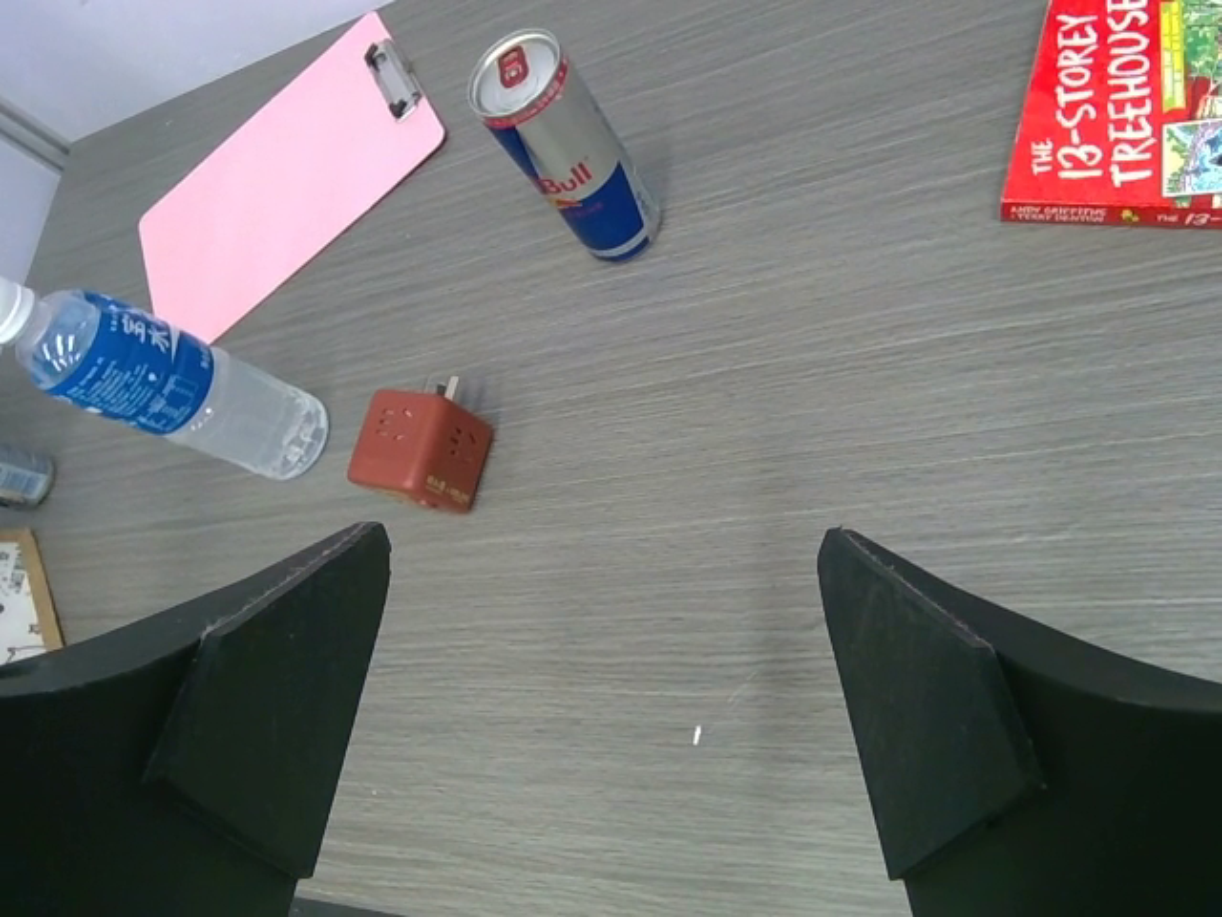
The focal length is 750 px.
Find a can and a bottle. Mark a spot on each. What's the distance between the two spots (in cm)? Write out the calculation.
Can: at (527, 94), depth ≈ 35.0 cm
Bottle: at (100, 354), depth ≈ 38.5 cm
Offset in the image plane ≈ 25.5 cm
Depth offset = 38.5 − 35.0 = 3.5 cm
Distance = √(offset in the image plane² + depth offset²) = √(25.5² + 3.5²) = 25.7 cm
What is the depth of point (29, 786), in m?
0.059
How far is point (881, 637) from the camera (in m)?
0.116
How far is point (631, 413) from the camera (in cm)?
42.6
